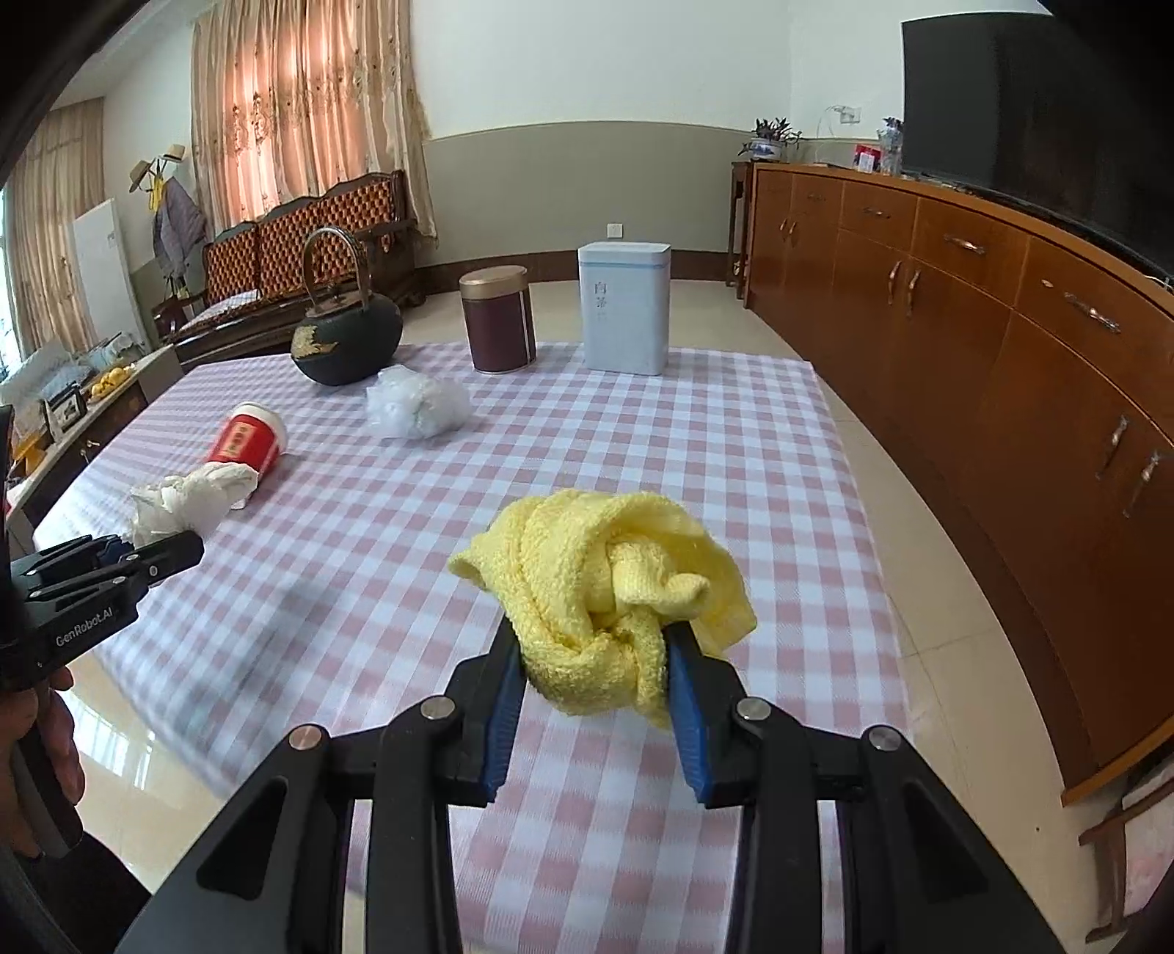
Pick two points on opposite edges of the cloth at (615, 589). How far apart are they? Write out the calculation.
Actual size ~ 5.9 cm
Edges: (526, 673), (694, 517)
Apparent size = sqrt((694 - 526)**2 + (673 - 517)**2) = 229 px
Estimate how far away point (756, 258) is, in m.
1.789
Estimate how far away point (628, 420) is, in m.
0.365
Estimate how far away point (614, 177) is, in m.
1.986
